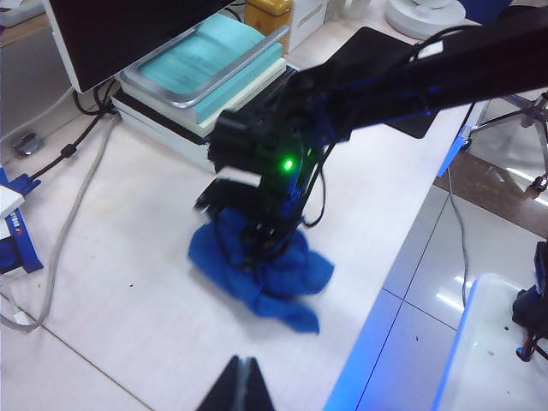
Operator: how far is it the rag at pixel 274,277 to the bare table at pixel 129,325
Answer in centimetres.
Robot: 19.3 cm
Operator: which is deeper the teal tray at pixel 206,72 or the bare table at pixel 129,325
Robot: the teal tray
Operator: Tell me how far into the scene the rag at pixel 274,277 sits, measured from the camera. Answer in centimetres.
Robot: 50.7 cm
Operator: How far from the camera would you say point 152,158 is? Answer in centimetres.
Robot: 66.9 cm
